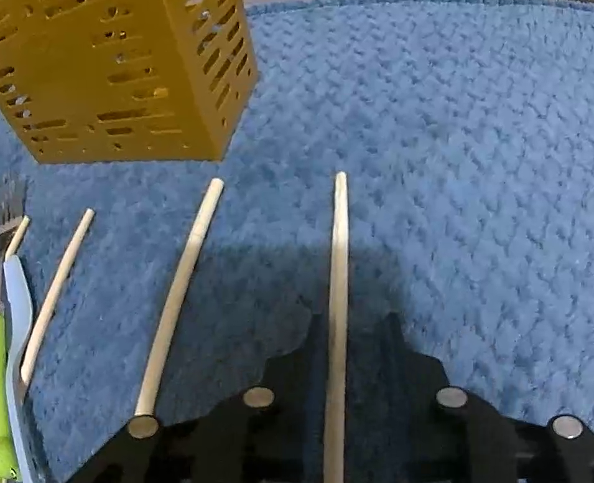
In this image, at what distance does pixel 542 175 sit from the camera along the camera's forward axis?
0.15 metres

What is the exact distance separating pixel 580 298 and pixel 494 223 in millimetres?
49

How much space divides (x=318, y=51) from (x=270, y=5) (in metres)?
0.09

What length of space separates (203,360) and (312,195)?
82 millimetres

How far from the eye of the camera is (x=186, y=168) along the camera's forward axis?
18.8 cm

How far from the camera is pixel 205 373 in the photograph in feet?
0.43

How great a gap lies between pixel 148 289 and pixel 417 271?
0.360ft

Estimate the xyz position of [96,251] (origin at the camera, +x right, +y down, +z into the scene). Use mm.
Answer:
(-99, 5, 170)

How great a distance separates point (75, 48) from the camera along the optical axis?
13.7 cm

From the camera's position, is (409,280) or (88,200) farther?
(88,200)

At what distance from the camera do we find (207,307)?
0.14 meters

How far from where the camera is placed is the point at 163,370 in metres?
0.13

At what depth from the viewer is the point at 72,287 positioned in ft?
0.53

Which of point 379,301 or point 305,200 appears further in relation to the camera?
point 305,200

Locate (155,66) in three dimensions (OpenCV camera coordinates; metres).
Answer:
(-0.062, -0.072, 0.143)

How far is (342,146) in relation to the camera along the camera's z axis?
7.01 inches

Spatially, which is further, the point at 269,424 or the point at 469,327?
the point at 469,327

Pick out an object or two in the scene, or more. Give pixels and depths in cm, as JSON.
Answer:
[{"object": "single chopstick", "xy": [341, 240], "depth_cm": 14.7}, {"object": "yellow slotted utensil holder", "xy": [115, 46], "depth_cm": 13.6}]
